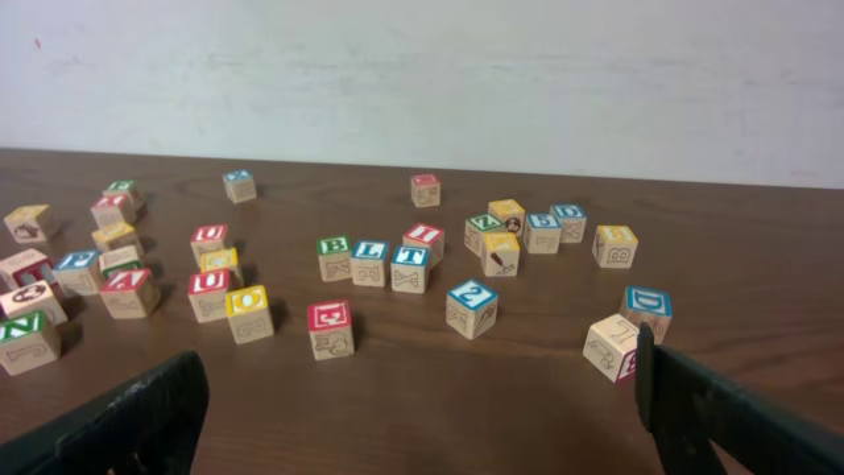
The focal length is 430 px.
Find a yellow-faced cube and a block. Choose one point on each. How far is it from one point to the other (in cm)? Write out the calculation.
Yellow-faced cube: at (613, 246), depth: about 40.3 cm
Block: at (472, 298), depth: about 32.8 cm
Offset across the image: about 14.8 cm
Depth offset = 40.3 - 32.8 = 7.5 cm
Total distance = sqrt(offset across the image^2 + depth offset^2) = sqrt(14.8^2 + 7.5^2) = 16.6 cm
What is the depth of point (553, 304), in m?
0.37
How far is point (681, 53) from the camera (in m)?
0.51
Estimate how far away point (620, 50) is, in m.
0.52
